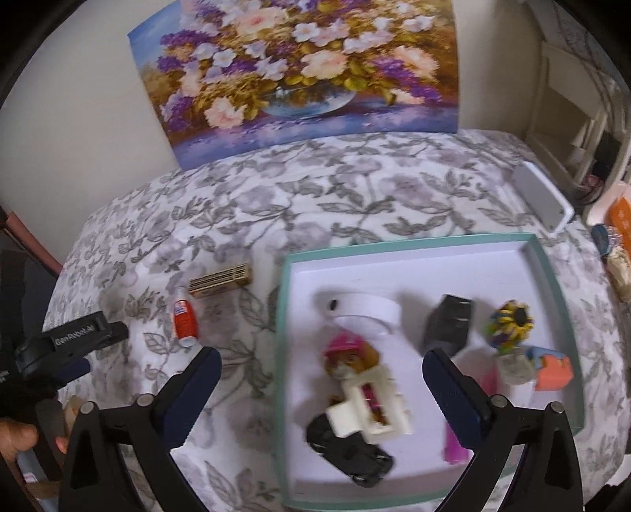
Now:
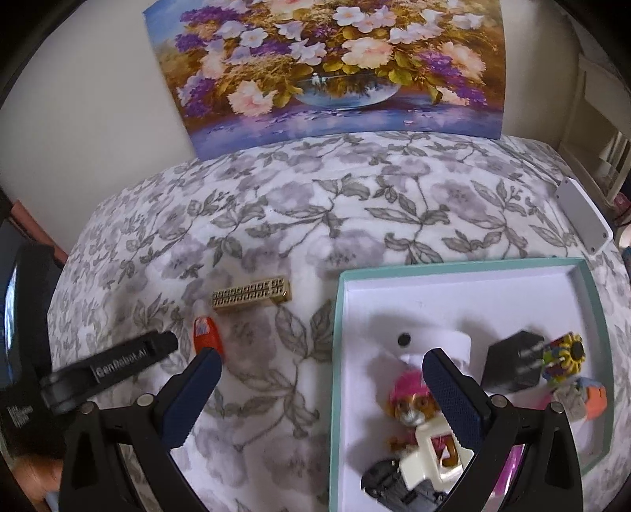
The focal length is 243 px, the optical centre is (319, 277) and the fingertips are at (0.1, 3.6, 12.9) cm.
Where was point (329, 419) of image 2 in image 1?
[278, 380]
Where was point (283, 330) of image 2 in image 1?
[244, 308]
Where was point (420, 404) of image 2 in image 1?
[348, 360]
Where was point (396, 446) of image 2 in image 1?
[335, 402]
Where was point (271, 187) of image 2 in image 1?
[240, 191]
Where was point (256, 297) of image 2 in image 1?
[223, 281]
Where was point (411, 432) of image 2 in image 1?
[340, 385]
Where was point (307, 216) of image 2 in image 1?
[269, 213]
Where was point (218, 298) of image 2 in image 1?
[194, 285]
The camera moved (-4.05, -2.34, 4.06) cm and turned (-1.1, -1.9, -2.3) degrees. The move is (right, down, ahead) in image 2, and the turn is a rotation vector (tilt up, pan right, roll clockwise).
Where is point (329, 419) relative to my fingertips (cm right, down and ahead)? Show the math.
Match in image 1: (278, 380)
Lens distortion: too large to triangulate
Estimated depth ≈ 17.1 cm
Right of the camera ≈ 0.8 cm
Down from the camera ≈ 11.3 cm
Offset = (right, down, depth) - fingertips = (0.8, 11.3, 17.1) - (0.1, 3.6, 12.9) = (0.7, 7.7, 4.2) cm
Between the fingers? no
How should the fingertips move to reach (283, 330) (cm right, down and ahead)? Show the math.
Match in image 1: (244, 308)
Lens distortion: too large to triangulate
Estimated depth ≈ 21.6 cm
Right of the camera = (x - centre x) · depth / focal length = (283 - 319) · 21.6 / 243 = -3.2 cm
Down from the camera = (y - centre y) · depth / focal length = (330 - 277) · 21.6 / 243 = 4.7 cm
Offset = (right, down, depth) - fingertips = (-3.2, 4.7, 21.6) - (0.1, 3.6, 12.9) = (-3.3, 1.1, 8.7) cm
Between the fingers? no
